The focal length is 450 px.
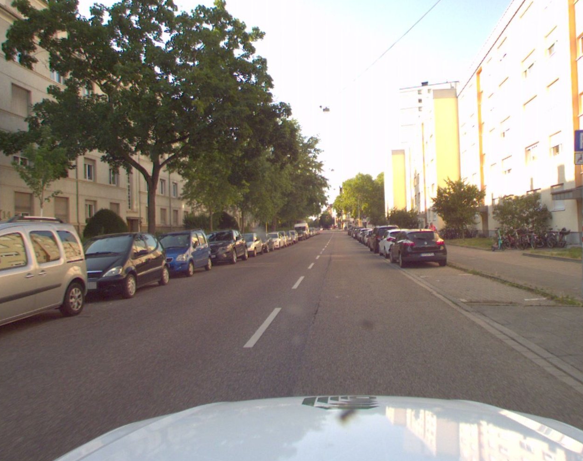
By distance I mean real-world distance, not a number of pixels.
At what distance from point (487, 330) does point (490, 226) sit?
3297 centimetres

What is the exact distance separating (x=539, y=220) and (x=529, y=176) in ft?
15.0

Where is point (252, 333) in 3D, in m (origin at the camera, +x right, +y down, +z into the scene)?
(-0.54, 1.53, 6.95)

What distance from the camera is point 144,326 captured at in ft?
25.0

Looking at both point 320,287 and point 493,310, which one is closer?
point 493,310

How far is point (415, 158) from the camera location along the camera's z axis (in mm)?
66101

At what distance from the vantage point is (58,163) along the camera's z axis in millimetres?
16708

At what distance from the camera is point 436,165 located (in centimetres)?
4745

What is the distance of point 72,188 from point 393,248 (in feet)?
77.0

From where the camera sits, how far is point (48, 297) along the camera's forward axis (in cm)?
818

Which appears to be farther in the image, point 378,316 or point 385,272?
point 385,272

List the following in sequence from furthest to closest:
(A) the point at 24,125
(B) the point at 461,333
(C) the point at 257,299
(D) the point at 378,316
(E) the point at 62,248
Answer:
(A) the point at 24,125 → (C) the point at 257,299 → (E) the point at 62,248 → (D) the point at 378,316 → (B) the point at 461,333

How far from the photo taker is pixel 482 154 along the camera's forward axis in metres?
38.8

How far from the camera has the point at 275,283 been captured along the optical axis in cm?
1324

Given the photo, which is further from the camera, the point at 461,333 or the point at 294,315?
the point at 294,315

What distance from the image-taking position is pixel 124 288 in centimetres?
1093

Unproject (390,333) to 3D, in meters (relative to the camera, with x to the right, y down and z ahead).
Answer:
(1.47, 1.47, 6.50)

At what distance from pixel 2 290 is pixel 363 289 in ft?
24.8

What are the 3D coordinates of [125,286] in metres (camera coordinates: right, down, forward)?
(-3.73, 1.27, 10.88)

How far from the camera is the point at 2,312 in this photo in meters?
7.09

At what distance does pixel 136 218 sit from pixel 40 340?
3704 centimetres

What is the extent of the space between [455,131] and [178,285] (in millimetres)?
41519

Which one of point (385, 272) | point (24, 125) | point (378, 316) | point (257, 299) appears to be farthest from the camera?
point (24, 125)
